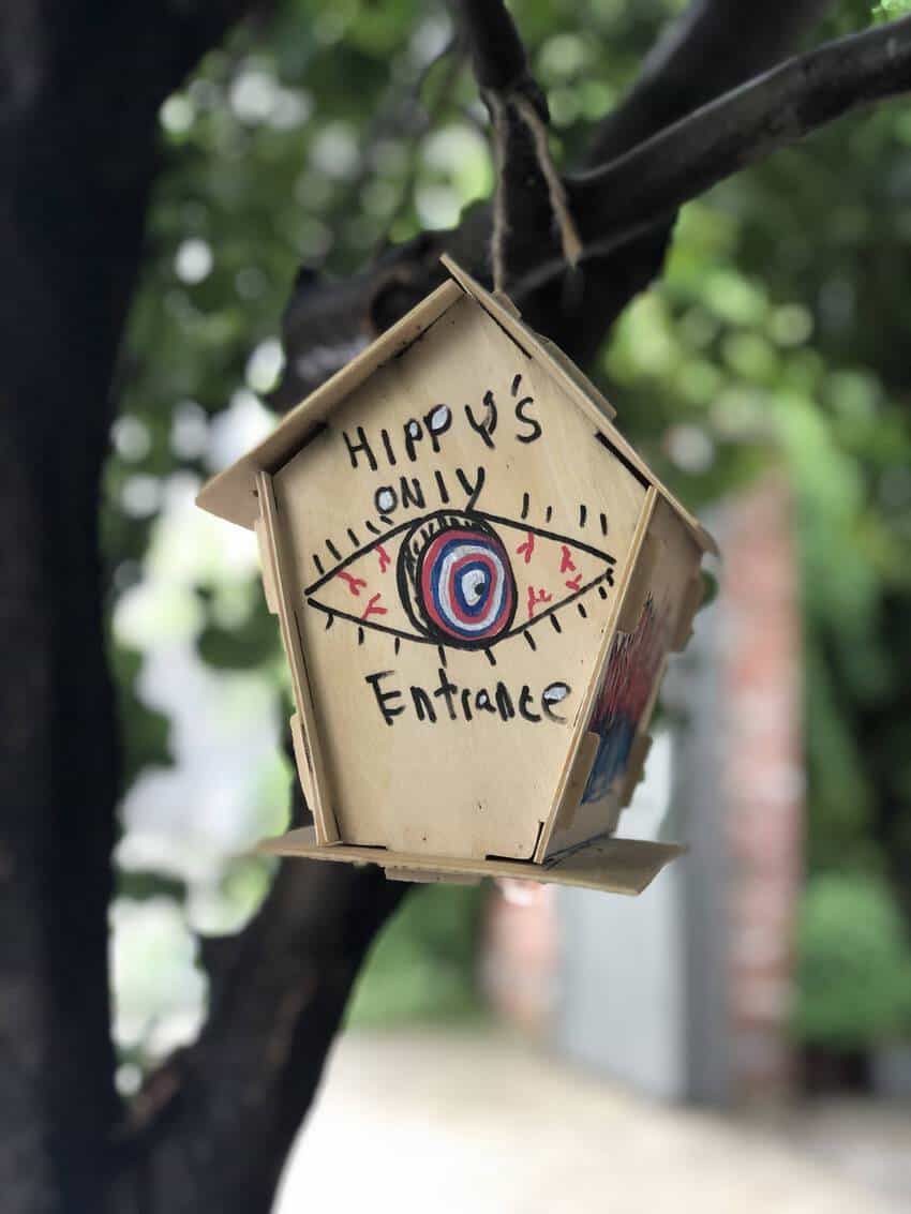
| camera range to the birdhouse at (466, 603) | 59.9 centimetres |
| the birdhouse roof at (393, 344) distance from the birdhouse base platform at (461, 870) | 16.1 centimetres |
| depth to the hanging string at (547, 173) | 60.5 centimetres |
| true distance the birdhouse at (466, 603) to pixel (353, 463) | 5.9 centimetres |
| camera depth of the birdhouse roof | 59.3 centimetres |
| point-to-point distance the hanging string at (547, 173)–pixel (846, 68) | 9.9 centimetres |
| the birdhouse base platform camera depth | 58.6 centimetres |
